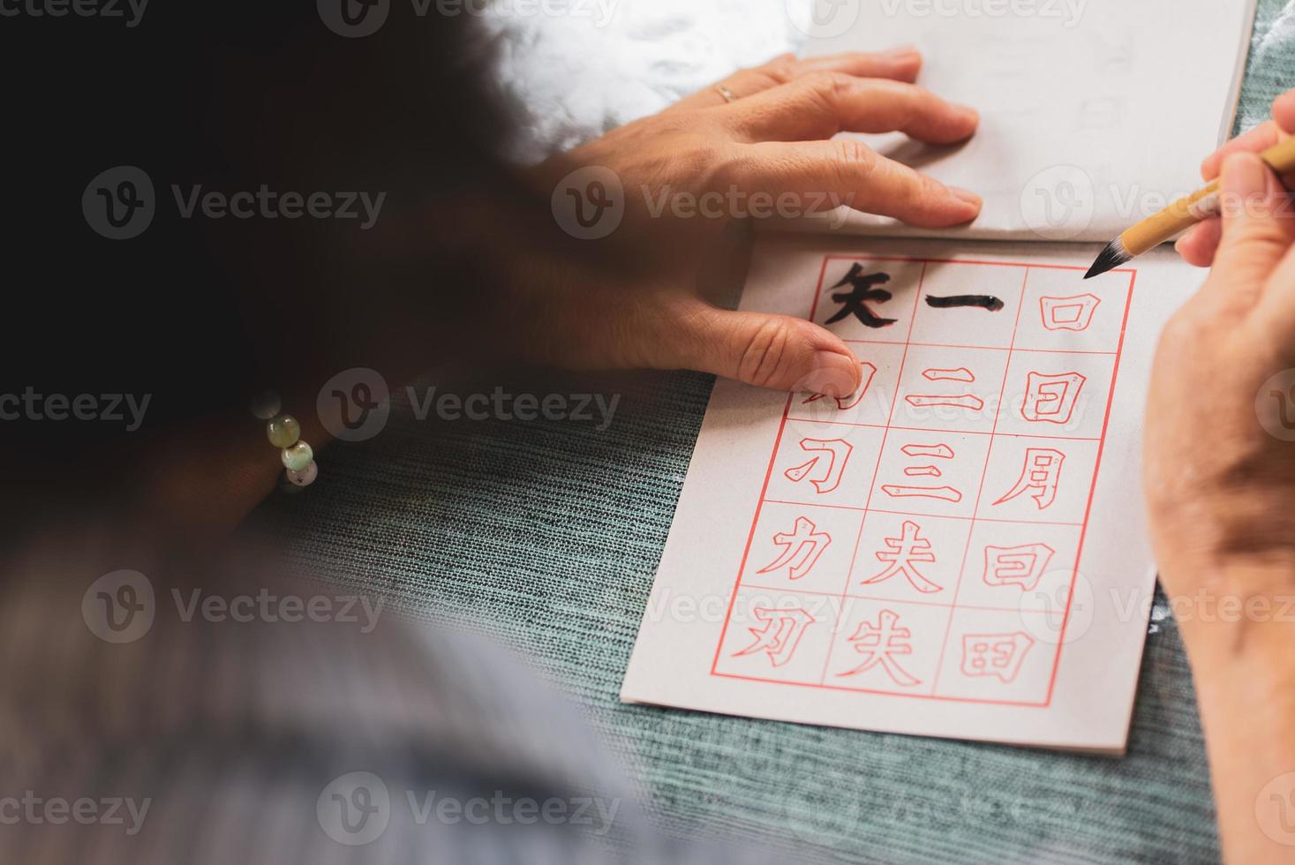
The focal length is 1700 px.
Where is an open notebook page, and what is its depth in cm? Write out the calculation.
Pixel: (925, 500)
Edges: (750, 714), (1158, 251)
Apparent size = √((1158 − 750)² + (714 − 251)²) = 617 px
Real size ≈ 21.0 cm
Depth = focal length × real size ÷ apparent size = 1700 × 21.0 ÷ 617 = 57.9 cm
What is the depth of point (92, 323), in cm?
60.5
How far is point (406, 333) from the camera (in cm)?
67.4
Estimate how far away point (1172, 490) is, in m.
0.521
